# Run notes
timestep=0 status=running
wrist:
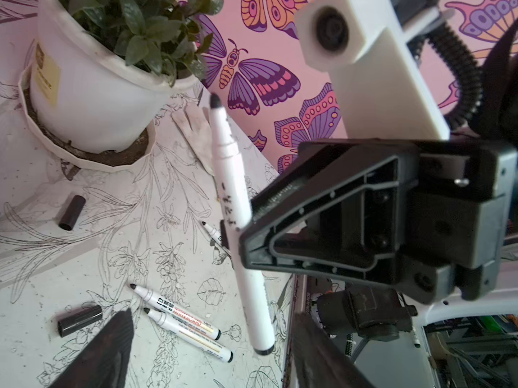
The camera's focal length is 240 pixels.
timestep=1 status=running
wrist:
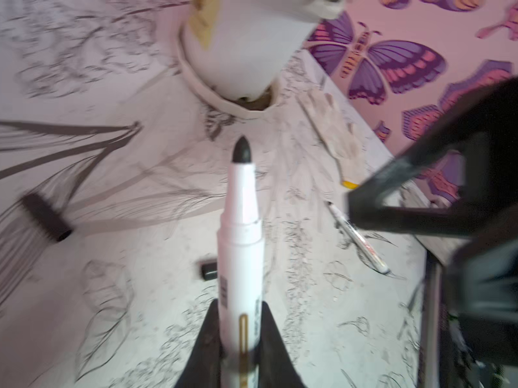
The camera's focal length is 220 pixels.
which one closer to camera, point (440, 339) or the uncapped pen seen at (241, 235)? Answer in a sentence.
The uncapped pen seen at (241, 235) is nearer the lens.
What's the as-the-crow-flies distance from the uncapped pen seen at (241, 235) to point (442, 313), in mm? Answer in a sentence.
They're about 468 millimetres apart.
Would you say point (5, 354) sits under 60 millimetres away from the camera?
no
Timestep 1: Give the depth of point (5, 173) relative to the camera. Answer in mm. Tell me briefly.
Maybe 138 millimetres.
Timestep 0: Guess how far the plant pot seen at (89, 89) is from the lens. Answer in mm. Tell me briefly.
195 millimetres.
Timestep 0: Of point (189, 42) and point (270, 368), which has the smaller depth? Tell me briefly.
Looks like point (189, 42).
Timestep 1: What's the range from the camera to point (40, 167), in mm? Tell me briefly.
Depth: 151 millimetres.
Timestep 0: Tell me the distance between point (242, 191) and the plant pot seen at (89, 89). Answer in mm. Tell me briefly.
Somewhere around 191 millimetres.
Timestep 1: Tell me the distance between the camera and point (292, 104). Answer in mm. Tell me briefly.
Roughly 387 millimetres.
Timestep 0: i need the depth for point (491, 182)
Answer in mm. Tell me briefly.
Estimated at 115 millimetres.
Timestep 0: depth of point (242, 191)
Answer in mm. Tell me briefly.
Roughly 109 millimetres from the viewpoint.
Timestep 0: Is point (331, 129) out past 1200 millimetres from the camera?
no
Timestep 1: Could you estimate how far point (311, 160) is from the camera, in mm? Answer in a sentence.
Its depth is about 353 millimetres.
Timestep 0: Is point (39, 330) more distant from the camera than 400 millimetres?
no
